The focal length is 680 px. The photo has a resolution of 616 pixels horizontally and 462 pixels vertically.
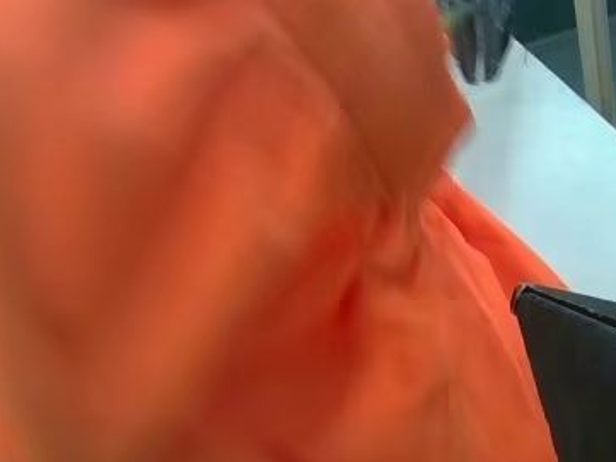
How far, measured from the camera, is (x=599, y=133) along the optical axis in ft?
1.237

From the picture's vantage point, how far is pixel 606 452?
0.279 ft

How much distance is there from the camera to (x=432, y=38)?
9.7 centimetres

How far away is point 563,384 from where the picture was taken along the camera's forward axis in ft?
0.314

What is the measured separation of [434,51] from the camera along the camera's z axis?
9.8 cm

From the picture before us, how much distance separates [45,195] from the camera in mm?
70

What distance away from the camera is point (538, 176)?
0.378 m

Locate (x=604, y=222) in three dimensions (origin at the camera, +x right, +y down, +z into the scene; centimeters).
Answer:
(14.2, -0.3, 34.5)

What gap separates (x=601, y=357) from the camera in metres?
0.085

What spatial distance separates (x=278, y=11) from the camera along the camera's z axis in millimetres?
91
